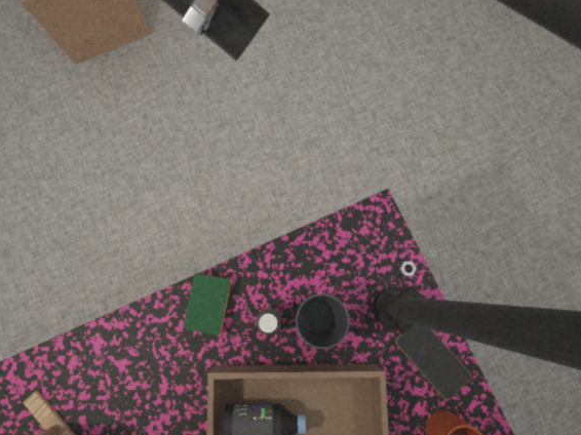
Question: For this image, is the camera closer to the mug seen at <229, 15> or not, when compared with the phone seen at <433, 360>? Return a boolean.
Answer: True

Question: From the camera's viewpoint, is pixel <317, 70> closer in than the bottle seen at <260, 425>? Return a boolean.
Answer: False

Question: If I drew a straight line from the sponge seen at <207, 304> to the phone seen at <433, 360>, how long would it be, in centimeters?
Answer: 43.0 centimetres

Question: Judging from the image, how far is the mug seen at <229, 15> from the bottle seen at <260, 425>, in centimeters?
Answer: 61.9 centimetres

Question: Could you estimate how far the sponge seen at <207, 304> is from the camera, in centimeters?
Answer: 77.7 centimetres

